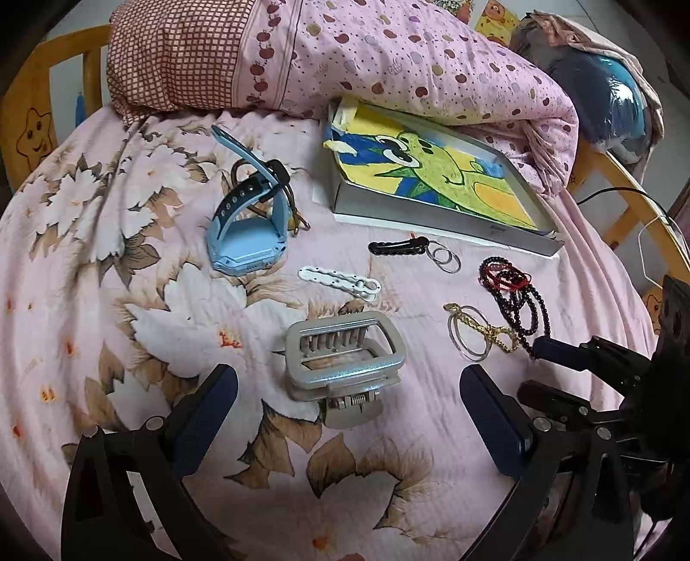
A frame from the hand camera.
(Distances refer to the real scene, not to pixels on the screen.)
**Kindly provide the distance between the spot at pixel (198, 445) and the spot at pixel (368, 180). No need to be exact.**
283 millimetres.

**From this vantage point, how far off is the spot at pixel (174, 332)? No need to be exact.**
129 millimetres.

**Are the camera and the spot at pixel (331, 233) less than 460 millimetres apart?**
Yes.

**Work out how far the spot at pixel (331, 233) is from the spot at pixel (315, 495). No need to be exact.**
188 millimetres.

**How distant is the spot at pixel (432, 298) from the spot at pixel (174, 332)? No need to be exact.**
184 millimetres.

